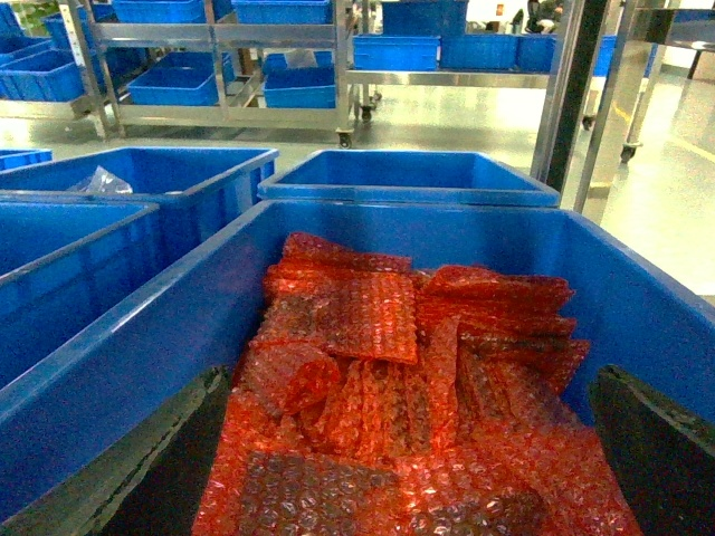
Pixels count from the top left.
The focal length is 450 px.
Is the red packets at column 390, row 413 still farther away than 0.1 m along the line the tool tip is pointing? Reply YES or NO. YES.
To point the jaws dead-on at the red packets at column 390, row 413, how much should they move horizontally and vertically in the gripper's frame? 0.006 m right, 0.164 m down.
